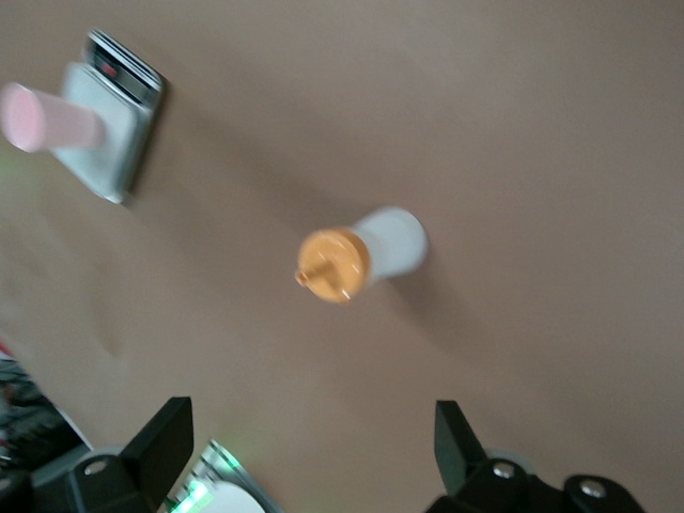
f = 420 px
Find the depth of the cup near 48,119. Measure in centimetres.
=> roughly 50.2cm
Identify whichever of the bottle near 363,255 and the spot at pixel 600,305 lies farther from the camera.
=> the spot at pixel 600,305
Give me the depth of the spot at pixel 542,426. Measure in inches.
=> roughly 16.3in
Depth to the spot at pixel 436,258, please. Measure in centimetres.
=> roughly 43.5cm
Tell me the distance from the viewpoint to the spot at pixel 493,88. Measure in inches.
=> roughly 15.2in
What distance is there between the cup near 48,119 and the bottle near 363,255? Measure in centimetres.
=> roughly 45.6cm
